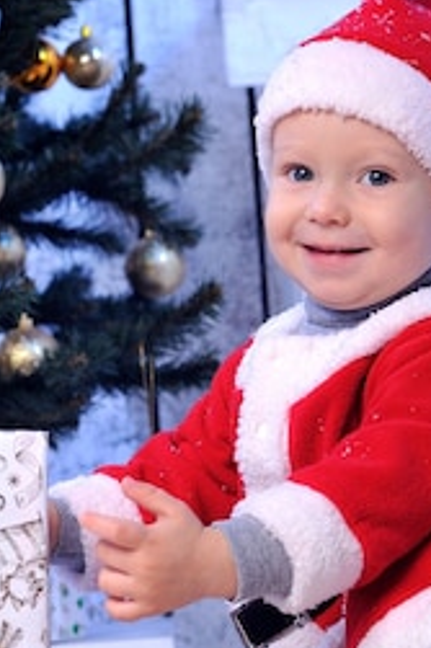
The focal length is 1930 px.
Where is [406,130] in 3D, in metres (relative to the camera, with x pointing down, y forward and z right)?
(-0.14, 1.35, 0.13)

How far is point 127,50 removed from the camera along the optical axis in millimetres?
2935

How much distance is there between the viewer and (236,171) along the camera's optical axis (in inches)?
115

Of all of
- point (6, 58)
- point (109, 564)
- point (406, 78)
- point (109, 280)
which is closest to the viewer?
point (109, 564)

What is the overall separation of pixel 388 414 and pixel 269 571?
0.50 feet

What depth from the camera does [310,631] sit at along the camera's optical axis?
1334 mm

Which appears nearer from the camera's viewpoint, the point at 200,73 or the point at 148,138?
the point at 148,138

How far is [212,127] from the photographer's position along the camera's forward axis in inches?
107

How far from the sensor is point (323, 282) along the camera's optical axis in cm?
138

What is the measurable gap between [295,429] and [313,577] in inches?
7.4

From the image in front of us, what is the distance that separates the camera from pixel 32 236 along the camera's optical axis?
2.45 m

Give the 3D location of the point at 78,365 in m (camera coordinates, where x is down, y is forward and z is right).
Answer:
(0.05, 2.17, -0.15)

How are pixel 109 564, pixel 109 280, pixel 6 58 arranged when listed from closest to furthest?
pixel 109 564 → pixel 6 58 → pixel 109 280

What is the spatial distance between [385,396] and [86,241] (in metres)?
1.28

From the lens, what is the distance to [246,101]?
2.92 metres

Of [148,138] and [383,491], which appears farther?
[148,138]

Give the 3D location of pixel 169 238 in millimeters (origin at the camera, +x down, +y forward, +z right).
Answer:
(-109, 2471, -59)

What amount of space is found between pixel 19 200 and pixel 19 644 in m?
1.18

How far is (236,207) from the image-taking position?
9.61 ft

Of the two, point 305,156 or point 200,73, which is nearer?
point 305,156

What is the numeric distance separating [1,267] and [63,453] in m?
0.74

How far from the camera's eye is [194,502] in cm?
145

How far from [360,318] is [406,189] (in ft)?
0.33
